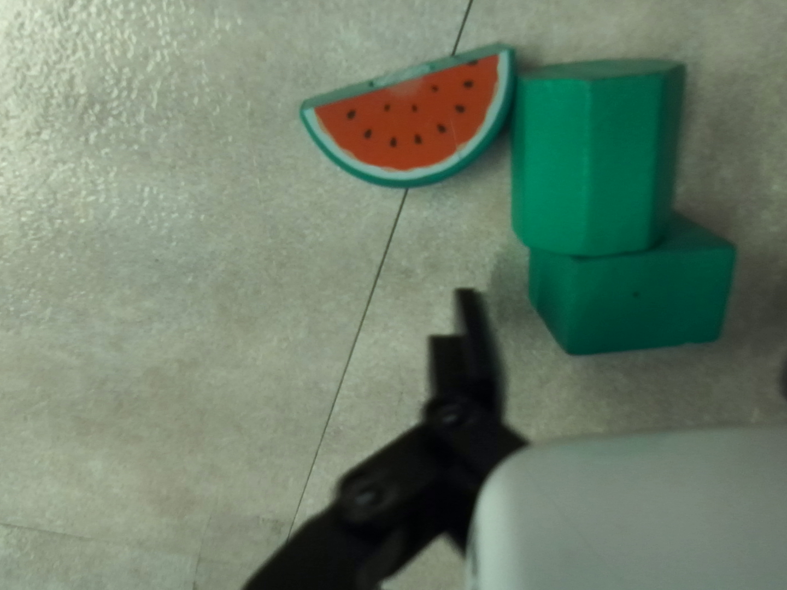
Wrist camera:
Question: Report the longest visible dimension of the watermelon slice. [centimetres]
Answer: Approximately 4.7 centimetres

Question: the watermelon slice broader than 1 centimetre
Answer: Yes

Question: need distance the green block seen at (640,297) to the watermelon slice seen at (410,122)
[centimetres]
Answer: Approximately 7.0 centimetres

